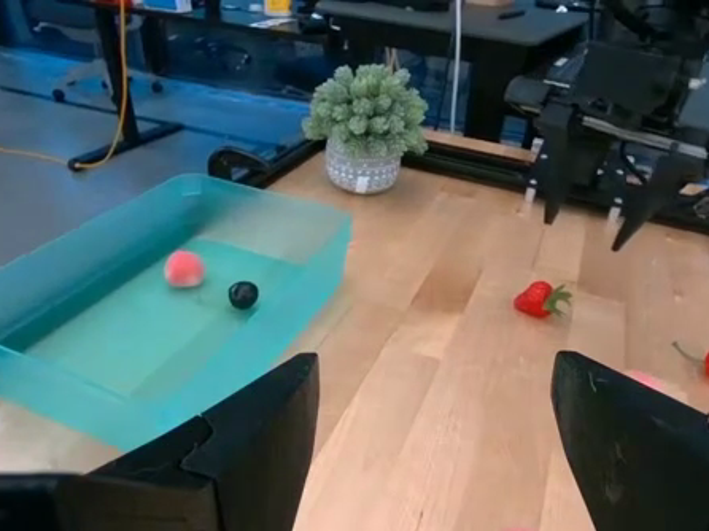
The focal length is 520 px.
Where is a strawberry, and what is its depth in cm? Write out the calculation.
Location: (538, 301)
Endpoints: (514, 299), (569, 299)
Apparent span = 569 − 514 = 55 px
Physical span ≈ 4.9 cm
Depth = focal length × physical span ÷ apparent span = 520 × 4.9 ÷ 55 = 46.3 cm
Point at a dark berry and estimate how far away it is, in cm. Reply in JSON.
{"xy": [245, 288], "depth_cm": 43.0}
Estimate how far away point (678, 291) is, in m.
0.525
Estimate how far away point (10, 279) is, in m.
0.357
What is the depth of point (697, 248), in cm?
60.9
